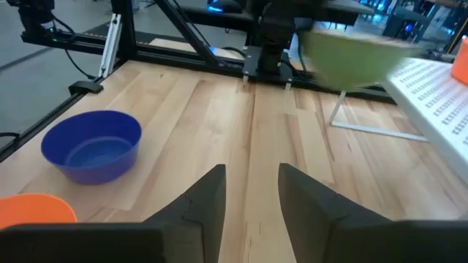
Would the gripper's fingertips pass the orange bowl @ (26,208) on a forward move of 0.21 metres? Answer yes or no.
Yes.
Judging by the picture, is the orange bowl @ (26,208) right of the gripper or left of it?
Left.
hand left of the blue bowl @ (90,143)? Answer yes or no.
No.
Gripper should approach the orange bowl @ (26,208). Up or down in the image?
Down.
